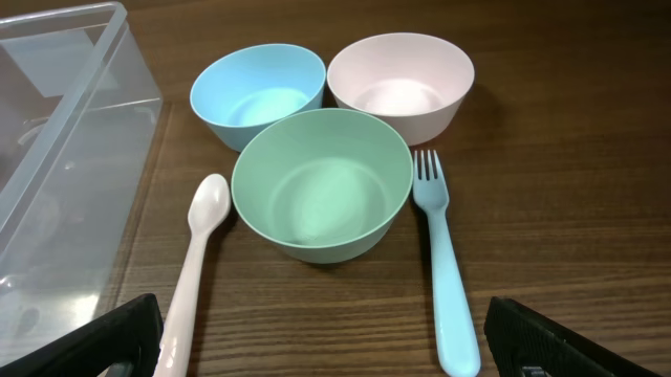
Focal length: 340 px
TCP centering move for the blue cup - Left by 0.078 metres and up by 0.021 metres.
end effector approach distance the blue cup - 0.291 metres.
offset from gripper axis to the fork - Right by 0.069 metres and down by 0.082 metres.
forward gripper travel left to the fork - 0.068 metres.
fingertips to the container at <80, 94> - Left by 0.170 metres, up by 0.034 metres and forward by 0.157 metres.
tool tip to the teal bowl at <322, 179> along axis - 0.185 metres.
the teal bowl offset left or right of the fingertips - Left by 0.009 metres.
